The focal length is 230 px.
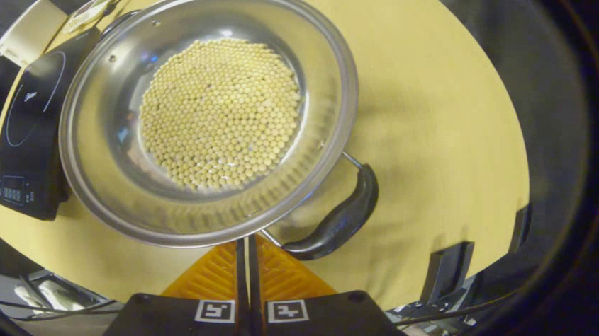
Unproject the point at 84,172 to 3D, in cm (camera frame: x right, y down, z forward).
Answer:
(-18.1, 1.0, 13.0)

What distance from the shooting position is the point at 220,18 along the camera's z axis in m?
0.183

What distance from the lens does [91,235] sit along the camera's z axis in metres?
0.169

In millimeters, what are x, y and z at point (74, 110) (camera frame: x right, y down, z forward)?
(-216, -60, 133)

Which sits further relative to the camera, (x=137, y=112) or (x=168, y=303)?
(x=137, y=112)

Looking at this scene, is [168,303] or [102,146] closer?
[168,303]

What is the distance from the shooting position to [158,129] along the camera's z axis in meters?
0.190

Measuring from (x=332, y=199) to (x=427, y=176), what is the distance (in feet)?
0.351

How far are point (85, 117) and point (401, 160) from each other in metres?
0.324

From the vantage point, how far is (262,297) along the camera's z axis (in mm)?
83

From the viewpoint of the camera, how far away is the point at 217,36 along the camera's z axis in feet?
0.667

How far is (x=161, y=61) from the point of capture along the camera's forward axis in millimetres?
195

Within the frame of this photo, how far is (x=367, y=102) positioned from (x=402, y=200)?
0.116 m

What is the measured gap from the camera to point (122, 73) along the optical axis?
0.172m

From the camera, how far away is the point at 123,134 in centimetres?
18.2

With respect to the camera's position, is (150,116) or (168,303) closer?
(168,303)

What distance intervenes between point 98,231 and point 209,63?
0.829 feet

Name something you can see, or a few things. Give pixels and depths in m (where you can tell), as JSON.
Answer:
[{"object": "black induction cooktop", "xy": [29, 127]}, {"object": "steel pot", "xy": [130, 183]}, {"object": "yellow table", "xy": [429, 99], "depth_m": 0.229}]
